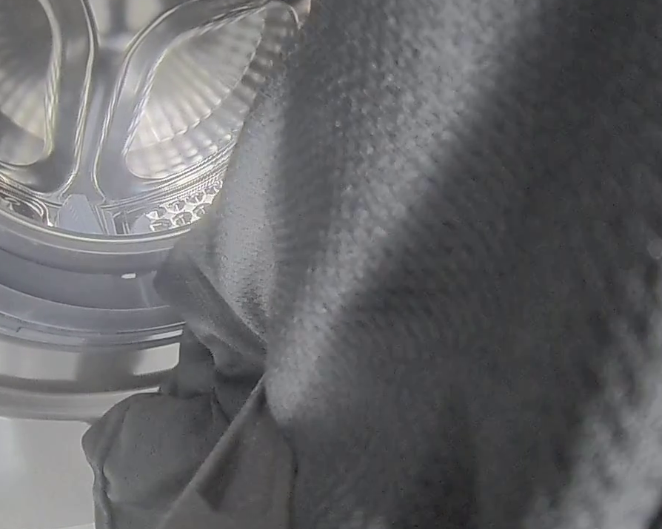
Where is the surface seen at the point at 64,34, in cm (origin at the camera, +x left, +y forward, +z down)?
(26.7, 28.0, -21.4)

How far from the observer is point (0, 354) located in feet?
0.547

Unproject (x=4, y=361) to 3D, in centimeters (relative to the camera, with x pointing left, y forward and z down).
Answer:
(17.3, 17.1, 6.3)

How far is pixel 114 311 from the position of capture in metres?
0.201

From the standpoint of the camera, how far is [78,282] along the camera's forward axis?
20.8 centimetres

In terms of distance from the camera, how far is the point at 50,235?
0.214 meters

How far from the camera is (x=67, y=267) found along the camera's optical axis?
0.214 metres

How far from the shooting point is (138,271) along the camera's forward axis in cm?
24.4

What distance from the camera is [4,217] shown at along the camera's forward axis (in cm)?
18.8

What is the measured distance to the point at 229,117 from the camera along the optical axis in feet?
1.549

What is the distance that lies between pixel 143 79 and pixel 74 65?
3.15 inches

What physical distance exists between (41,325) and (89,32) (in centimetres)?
30.4

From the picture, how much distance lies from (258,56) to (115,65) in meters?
0.182

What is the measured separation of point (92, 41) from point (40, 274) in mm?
265

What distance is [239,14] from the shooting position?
0.384 metres

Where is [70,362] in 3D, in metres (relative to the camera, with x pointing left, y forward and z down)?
(0.145, 0.195, 0.063)
